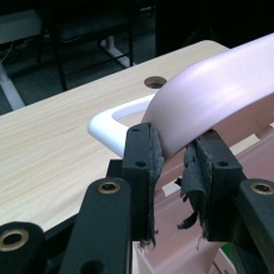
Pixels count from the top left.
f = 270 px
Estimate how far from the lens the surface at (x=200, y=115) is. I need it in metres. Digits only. 0.088
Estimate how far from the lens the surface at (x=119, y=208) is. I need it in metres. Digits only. 0.063
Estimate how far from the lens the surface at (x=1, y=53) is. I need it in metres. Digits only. 1.721
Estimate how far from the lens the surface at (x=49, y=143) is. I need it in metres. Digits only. 0.460
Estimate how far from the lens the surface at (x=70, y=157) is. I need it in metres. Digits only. 0.436
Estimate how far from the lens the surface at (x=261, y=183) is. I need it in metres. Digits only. 0.071
